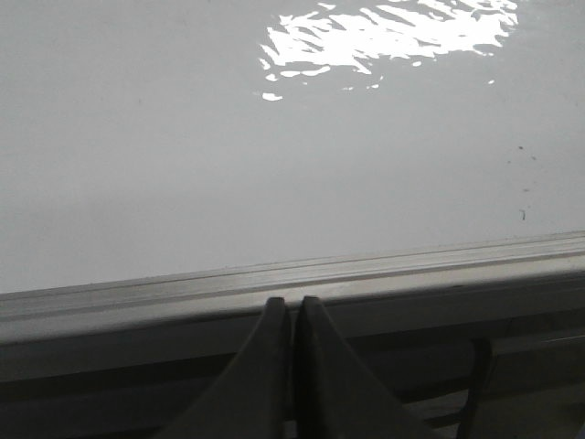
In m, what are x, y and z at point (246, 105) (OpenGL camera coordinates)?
(-0.020, 0.042, -0.197)

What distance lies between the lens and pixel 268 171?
19.2 centimetres

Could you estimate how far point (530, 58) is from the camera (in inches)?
8.39

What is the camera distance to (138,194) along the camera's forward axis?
0.186 meters

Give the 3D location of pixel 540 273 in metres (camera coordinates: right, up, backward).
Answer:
(0.102, -0.029, -0.187)

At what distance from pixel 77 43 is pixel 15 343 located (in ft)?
0.399

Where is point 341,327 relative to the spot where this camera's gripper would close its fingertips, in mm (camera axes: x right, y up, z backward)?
(19, -17, -61)

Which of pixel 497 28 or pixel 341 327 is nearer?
pixel 341 327

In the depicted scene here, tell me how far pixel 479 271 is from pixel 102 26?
0.623 feet

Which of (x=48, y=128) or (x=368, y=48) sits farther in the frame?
(x=368, y=48)

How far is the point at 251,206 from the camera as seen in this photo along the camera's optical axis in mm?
189

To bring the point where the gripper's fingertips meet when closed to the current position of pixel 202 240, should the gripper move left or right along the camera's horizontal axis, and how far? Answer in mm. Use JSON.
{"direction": "left", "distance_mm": 37}

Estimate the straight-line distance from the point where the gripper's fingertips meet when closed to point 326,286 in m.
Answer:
0.072

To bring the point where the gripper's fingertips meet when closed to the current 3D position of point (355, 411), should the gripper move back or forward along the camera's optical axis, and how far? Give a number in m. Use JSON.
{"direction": "back", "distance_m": 0.049}

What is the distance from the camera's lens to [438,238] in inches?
7.63

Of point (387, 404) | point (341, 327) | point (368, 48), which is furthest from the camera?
point (368, 48)

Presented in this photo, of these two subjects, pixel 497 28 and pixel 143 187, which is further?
pixel 497 28

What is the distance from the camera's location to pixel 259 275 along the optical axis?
18.5cm

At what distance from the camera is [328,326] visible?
0.095m

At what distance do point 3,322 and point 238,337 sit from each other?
3.21 inches

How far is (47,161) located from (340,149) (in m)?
0.121

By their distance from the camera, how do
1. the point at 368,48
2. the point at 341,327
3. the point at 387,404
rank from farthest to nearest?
the point at 368,48, the point at 341,327, the point at 387,404

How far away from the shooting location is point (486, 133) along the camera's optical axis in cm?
20.4

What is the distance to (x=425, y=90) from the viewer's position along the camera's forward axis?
0.208 metres

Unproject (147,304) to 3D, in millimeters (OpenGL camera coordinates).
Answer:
(-53, -38, -166)

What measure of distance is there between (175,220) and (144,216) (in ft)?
0.040
